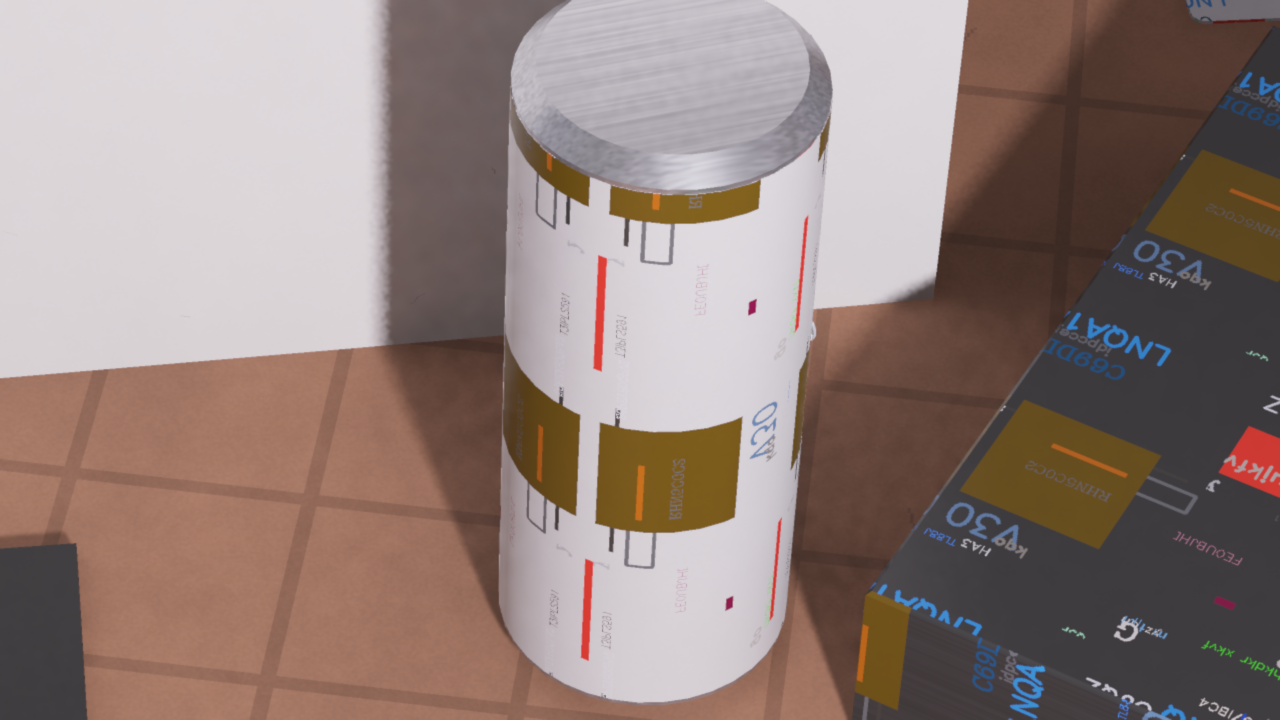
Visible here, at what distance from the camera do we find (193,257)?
846mm

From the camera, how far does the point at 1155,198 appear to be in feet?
2.804

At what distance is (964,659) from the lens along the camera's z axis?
2.549ft

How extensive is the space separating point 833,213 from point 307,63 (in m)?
0.113

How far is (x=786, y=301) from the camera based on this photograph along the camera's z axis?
74.4 cm

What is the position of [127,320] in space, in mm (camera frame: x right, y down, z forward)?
(-98, -8, 855)

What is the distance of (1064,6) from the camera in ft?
3.122

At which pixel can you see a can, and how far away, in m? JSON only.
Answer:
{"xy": [657, 338], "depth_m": 0.736}

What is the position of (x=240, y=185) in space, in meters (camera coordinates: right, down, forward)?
(-0.075, -0.033, 0.835)

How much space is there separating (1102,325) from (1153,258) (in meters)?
0.022

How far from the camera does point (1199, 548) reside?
789 millimetres

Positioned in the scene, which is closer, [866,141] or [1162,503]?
[1162,503]

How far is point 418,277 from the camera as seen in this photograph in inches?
33.82

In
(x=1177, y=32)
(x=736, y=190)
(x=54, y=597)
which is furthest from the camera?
(x=1177, y=32)

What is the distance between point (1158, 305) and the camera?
833 mm

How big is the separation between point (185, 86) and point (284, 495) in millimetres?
81

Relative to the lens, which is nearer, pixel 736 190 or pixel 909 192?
pixel 736 190

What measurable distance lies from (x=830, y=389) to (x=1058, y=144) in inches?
3.48
